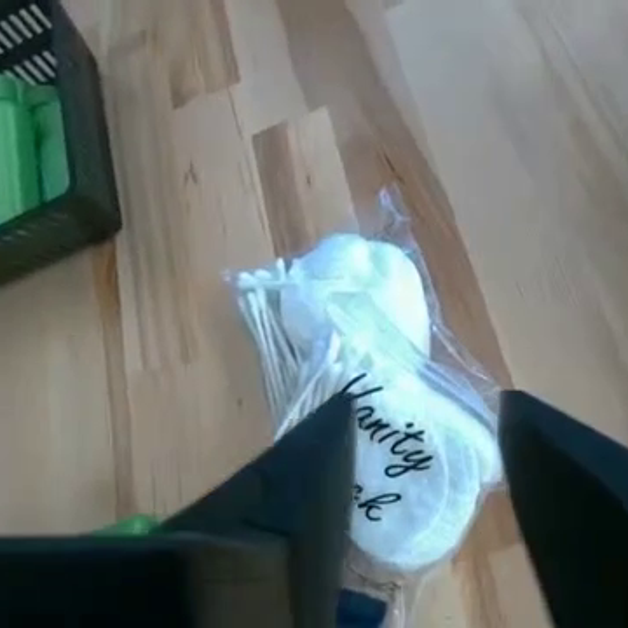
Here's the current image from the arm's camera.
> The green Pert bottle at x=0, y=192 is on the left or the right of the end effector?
Left
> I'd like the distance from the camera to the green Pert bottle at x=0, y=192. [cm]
27.7 cm
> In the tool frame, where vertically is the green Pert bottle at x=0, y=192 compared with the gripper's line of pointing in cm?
Up: 1.5 cm
